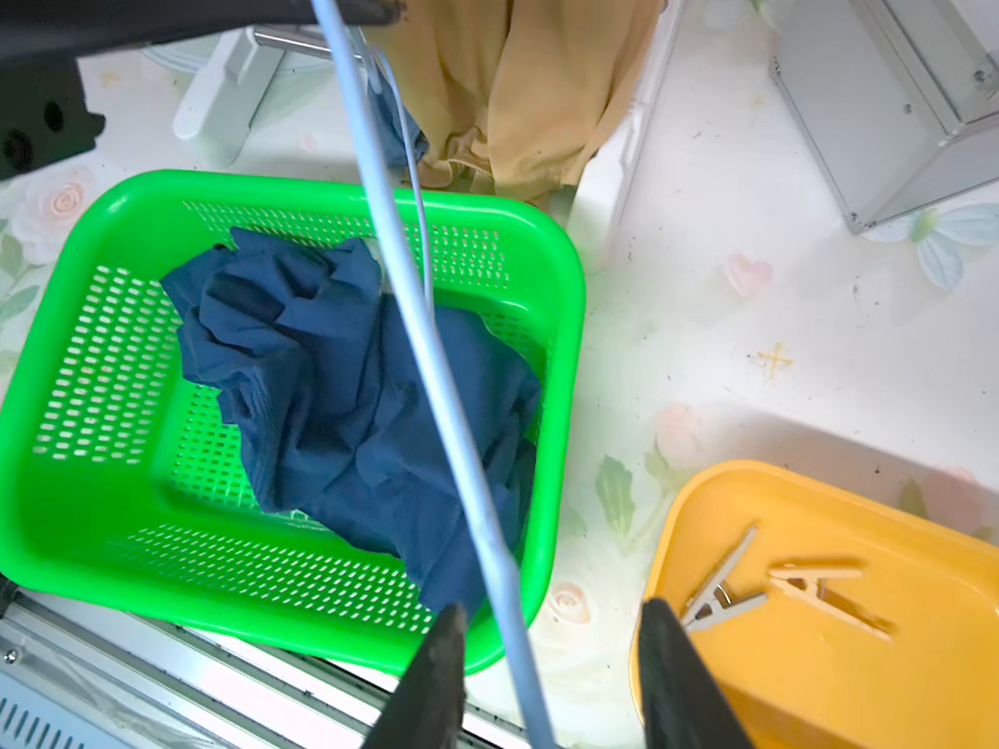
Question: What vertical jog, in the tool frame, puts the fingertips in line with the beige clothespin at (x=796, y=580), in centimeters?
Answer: The TCP, moving up or down in the end effector's frame to center on the beige clothespin at (x=796, y=580), needs to go 20.8 cm down.

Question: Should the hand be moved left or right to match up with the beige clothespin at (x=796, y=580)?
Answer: Confirmed: right.

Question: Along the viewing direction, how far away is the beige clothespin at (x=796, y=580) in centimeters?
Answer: The beige clothespin at (x=796, y=580) sits about 34.5 cm away.

